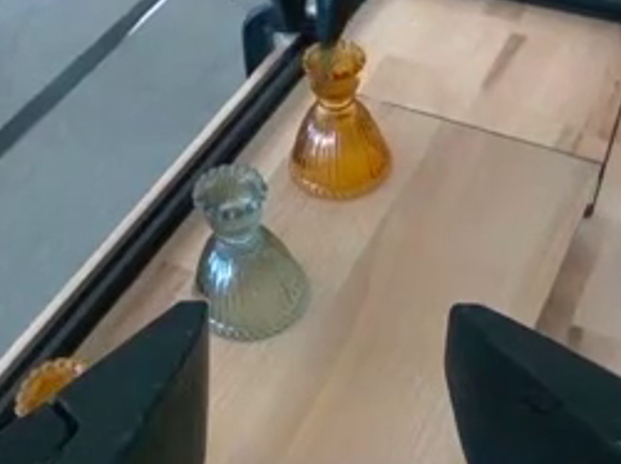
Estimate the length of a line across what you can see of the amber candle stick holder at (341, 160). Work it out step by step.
Physical span ≈ 10.1 cm
Edges: (341, 43), (341, 197)
Span in pixels = 197 - 43 = 154 px
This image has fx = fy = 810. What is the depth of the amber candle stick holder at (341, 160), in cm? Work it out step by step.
Depth = focal length × physical span / span in pixels = 810 × 10.1 / 154 = 53.1 cm
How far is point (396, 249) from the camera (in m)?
0.496
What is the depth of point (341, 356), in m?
0.449
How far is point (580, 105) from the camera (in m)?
0.629
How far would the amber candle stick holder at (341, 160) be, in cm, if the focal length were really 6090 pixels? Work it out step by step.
Depth = focal length × physical span / span in pixels = 6090 × 10.1 / 154 = 399.4 cm
